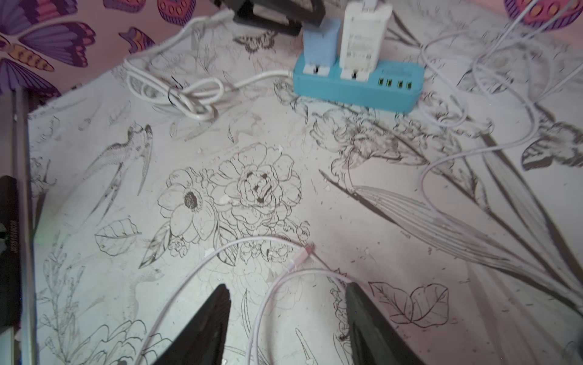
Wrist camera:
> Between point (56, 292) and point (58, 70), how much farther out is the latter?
About 18.3 centimetres
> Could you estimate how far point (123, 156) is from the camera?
About 28.8 centimetres
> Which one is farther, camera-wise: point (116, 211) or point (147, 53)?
Point (147, 53)
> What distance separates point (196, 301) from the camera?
About 20.0 centimetres
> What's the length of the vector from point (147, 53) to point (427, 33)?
About 48.6 centimetres
